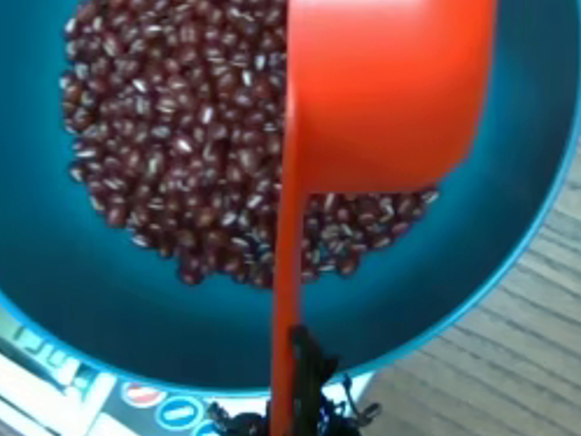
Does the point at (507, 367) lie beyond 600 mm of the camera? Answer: No.
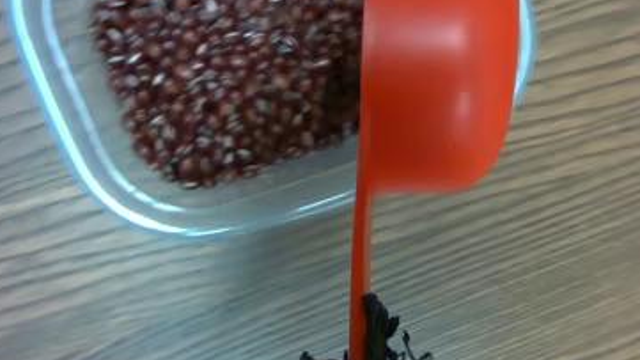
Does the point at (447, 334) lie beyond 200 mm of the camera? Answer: Yes.
